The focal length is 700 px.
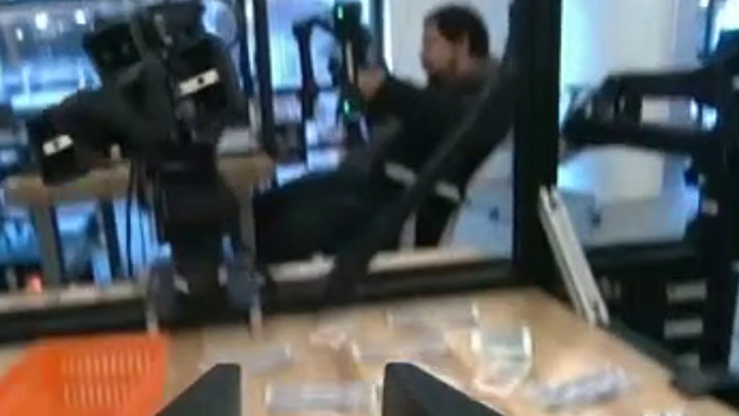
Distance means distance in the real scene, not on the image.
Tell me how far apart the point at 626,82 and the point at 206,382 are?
831 millimetres

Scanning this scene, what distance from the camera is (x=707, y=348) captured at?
0.842m

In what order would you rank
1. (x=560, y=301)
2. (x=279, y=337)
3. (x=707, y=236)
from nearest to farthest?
(x=279, y=337) < (x=560, y=301) < (x=707, y=236)

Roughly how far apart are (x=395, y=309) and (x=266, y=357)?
16.8cm

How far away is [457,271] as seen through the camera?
2.619ft

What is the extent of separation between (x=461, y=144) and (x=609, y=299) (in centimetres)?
24.0

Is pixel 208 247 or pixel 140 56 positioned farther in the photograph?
pixel 208 247

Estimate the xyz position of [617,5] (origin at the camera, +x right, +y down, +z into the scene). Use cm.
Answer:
(128.1, -105.4, 404.2)

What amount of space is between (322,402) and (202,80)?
0.869 ft

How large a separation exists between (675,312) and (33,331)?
70.5 cm

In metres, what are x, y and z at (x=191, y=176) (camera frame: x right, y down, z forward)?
(-0.173, -0.031, 0.664)

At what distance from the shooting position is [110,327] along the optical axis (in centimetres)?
69.0

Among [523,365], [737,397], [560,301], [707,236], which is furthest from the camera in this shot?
[707,236]

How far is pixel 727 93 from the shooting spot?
30.61 inches

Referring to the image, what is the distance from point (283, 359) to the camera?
62.0 cm

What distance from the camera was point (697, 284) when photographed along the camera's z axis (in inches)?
32.75

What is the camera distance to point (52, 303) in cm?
77.6

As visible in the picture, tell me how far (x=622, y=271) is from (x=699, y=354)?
143 mm

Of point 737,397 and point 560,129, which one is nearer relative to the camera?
point 737,397

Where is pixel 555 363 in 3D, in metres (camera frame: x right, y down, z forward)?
(0.152, 0.130, 0.598)

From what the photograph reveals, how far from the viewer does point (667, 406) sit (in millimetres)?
523

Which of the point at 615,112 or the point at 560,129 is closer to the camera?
the point at 560,129

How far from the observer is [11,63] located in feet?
12.659
